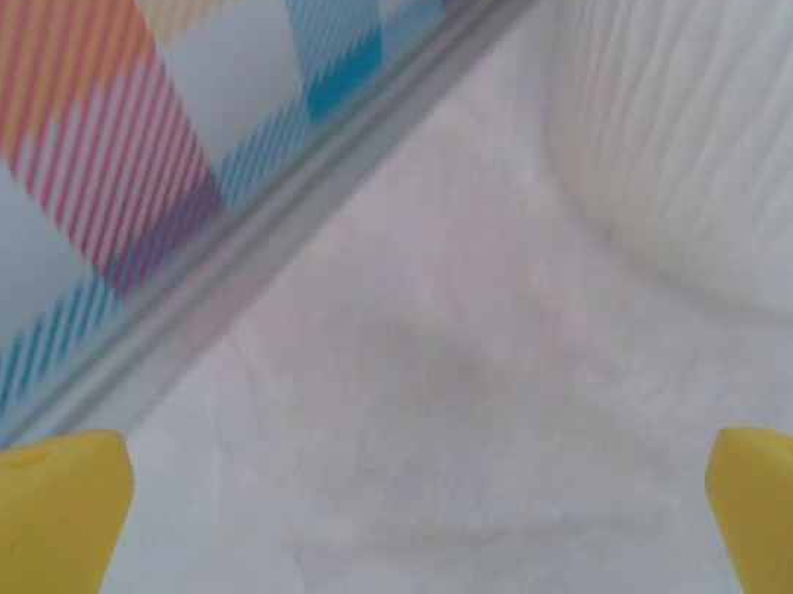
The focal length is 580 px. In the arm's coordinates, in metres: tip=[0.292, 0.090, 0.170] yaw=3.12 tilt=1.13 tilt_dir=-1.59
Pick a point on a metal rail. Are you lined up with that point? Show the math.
Metal rail: pixel (319, 183)
Spot straight below the gripper: (415, 592)
Gap right in the picture ~ -0.055 m
Gap up in the picture ~ 0.210 m
Picture right, in the arm's axes = (cos(yaw), sin(yaw)) = (cos(3.12), sin(3.12)) = (-1.000, 0.022)
Picture up, in the arm's axes = (-sin(yaw), cos(yaw)) = (-0.022, -1.000)
Move = gap right * picture right + gap up * picture up = -0.055 * (-1.000, 0.022) + 0.210 * (-0.022, -1.000) = (0.050, -0.211) m
Goal = tip + move = (0.292, 0.090) + (0.050, -0.211) = (0.342, -0.121) m
Length of the move = sqrt(0.050**2 + (-0.211)**2) = 0.217 m
Lined up (within 0.02 m)? 0.217 >= 0.02, so no
